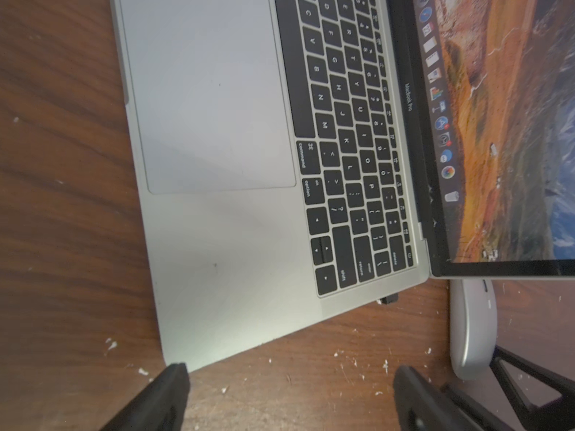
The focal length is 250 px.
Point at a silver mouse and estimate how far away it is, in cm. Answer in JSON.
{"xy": [472, 326], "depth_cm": 23.9}
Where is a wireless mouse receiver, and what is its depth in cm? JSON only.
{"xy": [389, 299], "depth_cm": 22.0}
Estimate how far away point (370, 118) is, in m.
0.218
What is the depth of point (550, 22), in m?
0.162
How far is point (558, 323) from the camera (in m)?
0.402
